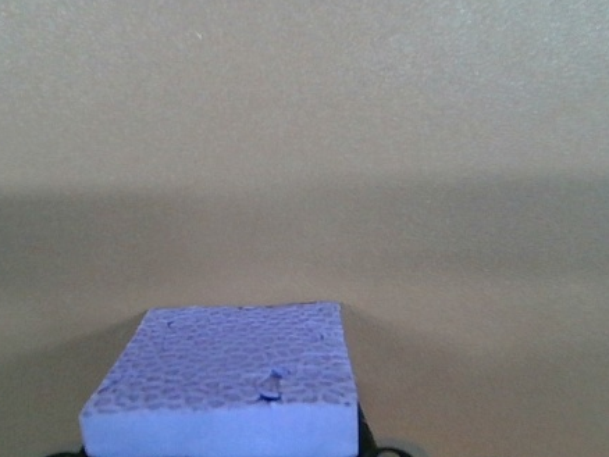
Question: Estimate, in the real 3D scene, the distance from the surface at <104, 363> to the purple block located at <224, 396>. Use cm.
Answer: Close to 7.6cm.

Question: Please identify which of the purple block located at <224, 396> and the surface at <447, 277> is nearest the camera.
Answer: the purple block located at <224, 396>

Question: Estimate the distance between the camera and the surface at <116, 209>. Use cm.
Answer: Roughly 16.1cm from the viewpoint.

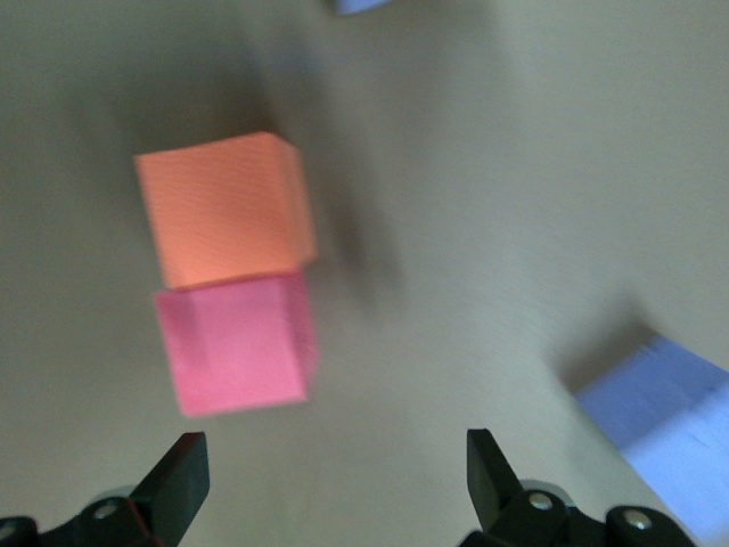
Question: Estimate, in the real 3D scene, the distance from the orange cube located at <222, 209> to the surface at <337, 446>. Use cm.
Answer: Close to 16.4cm.

Question: Please identify which of the surface at <676, 228> and the orange cube located at <222, 209> is nearest the camera.
Answer: the orange cube located at <222, 209>

Question: Estimate the distance between the camera and the surface at <178, 213>. Use cm.
Answer: Roughly 18.7cm from the viewpoint.

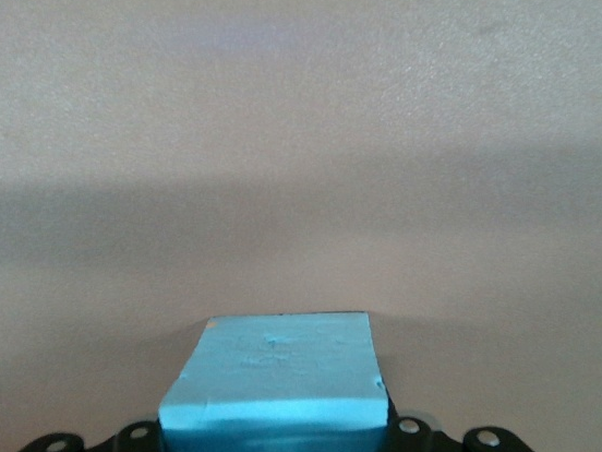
Question: Estimate, in the real 3D scene, the distance from the surface at <58, 407> to the light blue block located at <279, 385>. Use cm.
Answer: Close to 11.8cm.

Question: Please identify which of the surface at <590, 257> and the light blue block located at <279, 385> is nearest the camera.
Answer: the light blue block located at <279, 385>

Question: Estimate the distance between the camera and the surface at <29, 342>. Use cm.
Answer: Roughly 16.9cm from the viewpoint.

